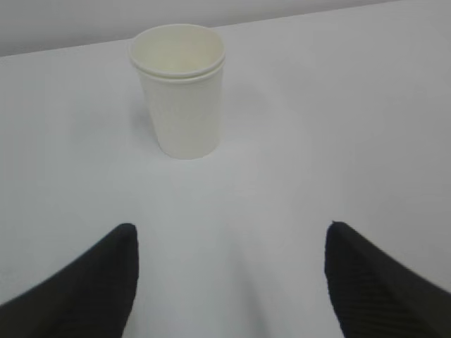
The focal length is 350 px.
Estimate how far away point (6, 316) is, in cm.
6.6
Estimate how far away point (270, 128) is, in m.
0.316
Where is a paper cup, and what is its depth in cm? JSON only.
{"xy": [182, 92], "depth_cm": 23.3}
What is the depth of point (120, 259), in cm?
9.8
